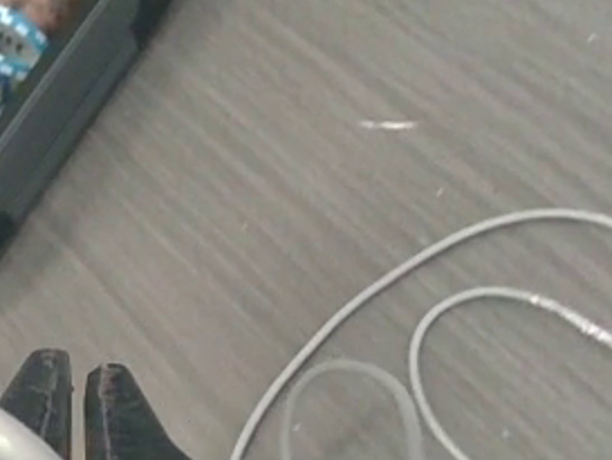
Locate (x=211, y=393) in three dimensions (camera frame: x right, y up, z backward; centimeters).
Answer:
(-4.1, -6.9, -41.1)

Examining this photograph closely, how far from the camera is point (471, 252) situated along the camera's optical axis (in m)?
0.427

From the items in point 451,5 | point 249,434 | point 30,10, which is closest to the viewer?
point 249,434

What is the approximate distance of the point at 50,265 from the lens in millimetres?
451

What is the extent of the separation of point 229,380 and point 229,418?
1.7 centimetres

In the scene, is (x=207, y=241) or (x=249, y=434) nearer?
(x=249, y=434)

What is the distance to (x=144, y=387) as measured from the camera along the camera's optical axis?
416 mm

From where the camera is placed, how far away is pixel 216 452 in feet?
1.309

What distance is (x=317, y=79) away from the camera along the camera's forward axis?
0.479 m

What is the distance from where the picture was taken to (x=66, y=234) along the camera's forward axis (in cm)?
45.8

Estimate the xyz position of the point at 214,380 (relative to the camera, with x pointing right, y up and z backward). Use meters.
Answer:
(-0.040, -0.064, -0.414)

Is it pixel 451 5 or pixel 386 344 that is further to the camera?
pixel 451 5

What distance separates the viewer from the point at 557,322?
40.8cm

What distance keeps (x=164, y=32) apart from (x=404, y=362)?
217 millimetres

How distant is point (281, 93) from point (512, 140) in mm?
107

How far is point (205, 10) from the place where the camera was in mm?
510

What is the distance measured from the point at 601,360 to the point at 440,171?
10.4cm

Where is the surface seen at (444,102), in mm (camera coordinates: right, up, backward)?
(60, 57, -464)

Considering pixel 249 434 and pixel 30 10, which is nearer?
pixel 249 434

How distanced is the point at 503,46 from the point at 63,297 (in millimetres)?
232

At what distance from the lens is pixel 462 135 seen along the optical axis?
0.453 meters

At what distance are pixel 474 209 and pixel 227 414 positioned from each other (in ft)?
0.446

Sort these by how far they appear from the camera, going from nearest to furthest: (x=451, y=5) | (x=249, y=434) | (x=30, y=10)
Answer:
(x=249, y=434)
(x=30, y=10)
(x=451, y=5)
